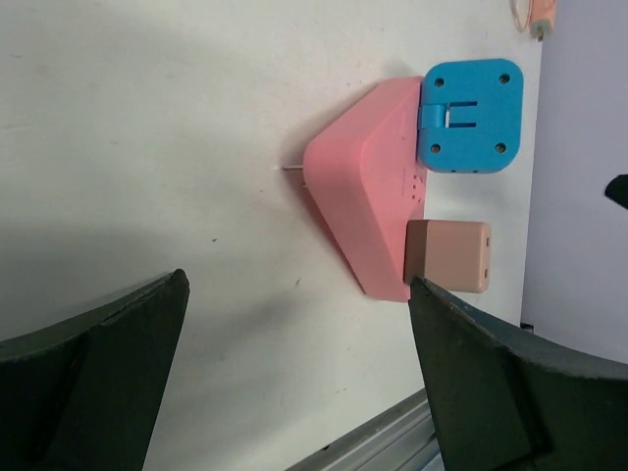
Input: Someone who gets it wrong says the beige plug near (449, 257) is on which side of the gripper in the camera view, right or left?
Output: left
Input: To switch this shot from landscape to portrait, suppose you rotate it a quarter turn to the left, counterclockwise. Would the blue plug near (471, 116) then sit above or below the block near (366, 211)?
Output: above
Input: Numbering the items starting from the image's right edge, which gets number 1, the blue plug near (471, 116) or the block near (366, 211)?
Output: the blue plug
